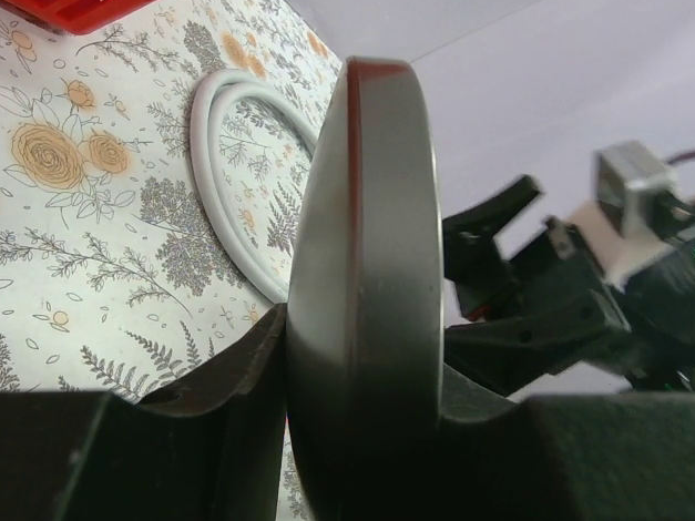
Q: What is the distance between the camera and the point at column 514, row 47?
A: Roughly 34.4 inches.
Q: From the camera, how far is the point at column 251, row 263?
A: Roughly 14.2 inches.
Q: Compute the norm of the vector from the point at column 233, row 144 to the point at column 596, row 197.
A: Roughly 12.1 inches.
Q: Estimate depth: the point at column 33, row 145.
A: Roughly 9.1 inches.
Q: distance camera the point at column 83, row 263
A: Roughly 9.4 inches.
